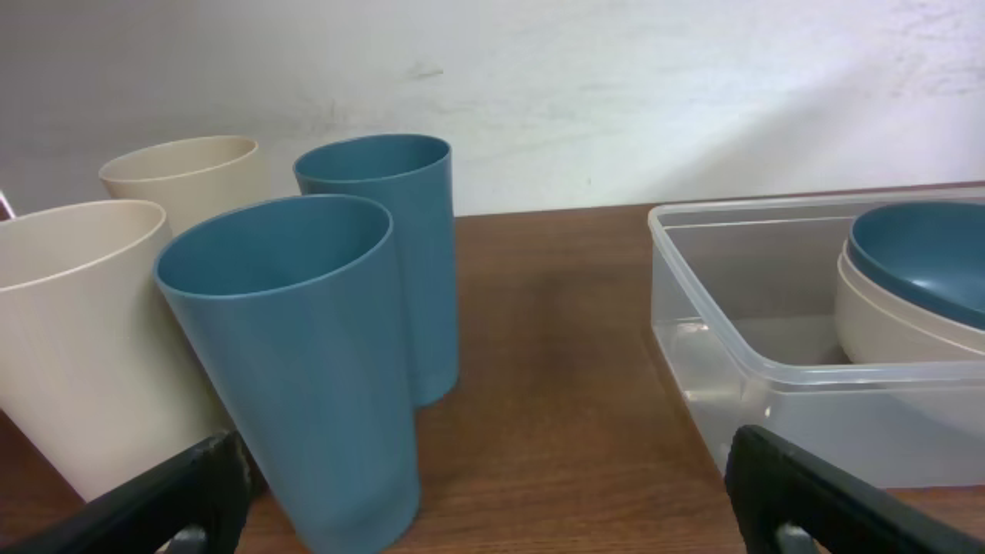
Which direction in the camera image, right or left, would you advise sending the gripper so it ends up nearer the cup at column 360, row 162?
Left.

To back off from the cup at column 360, row 162, should the gripper head right or left in the camera's view?
Right.

